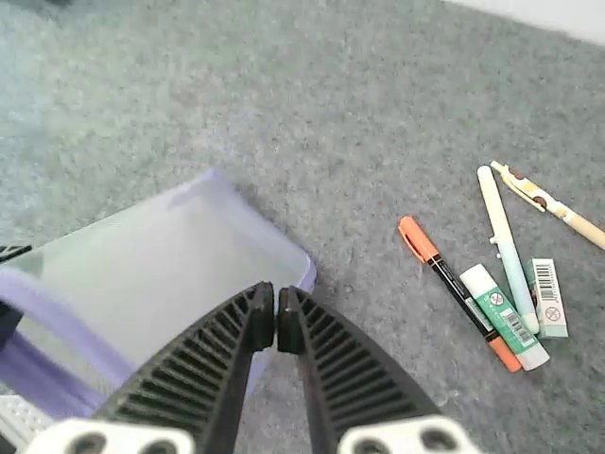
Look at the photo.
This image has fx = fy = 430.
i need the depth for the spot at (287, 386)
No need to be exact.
13 in
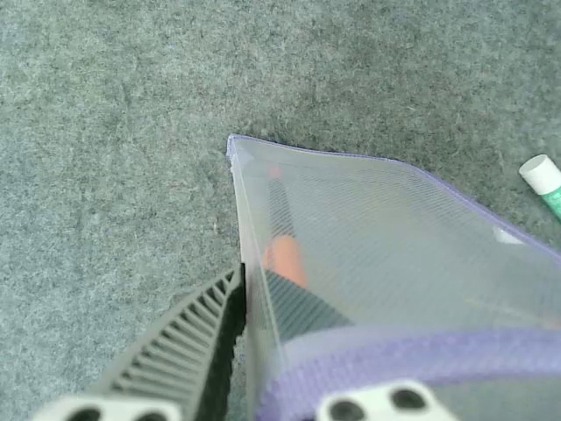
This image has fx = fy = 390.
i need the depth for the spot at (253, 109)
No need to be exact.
11 in
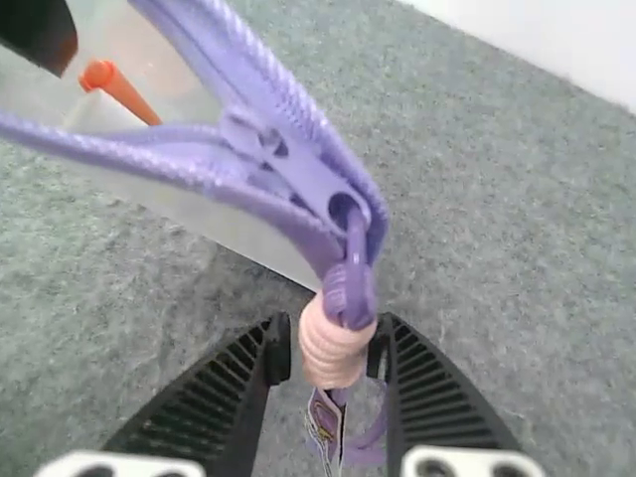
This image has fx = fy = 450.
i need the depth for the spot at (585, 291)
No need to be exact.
12 in
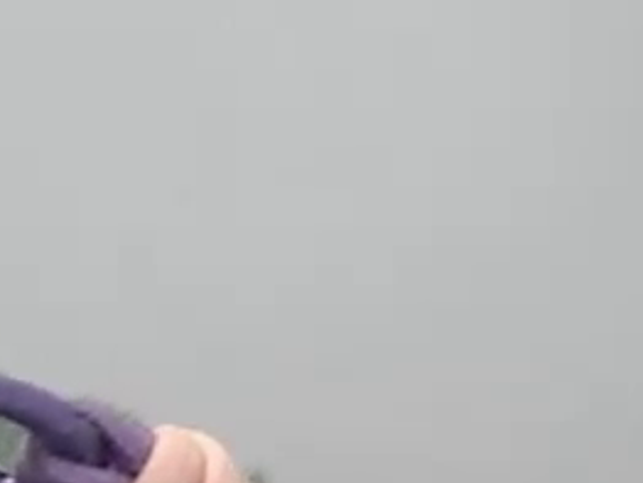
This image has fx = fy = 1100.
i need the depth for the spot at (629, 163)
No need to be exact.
18 in
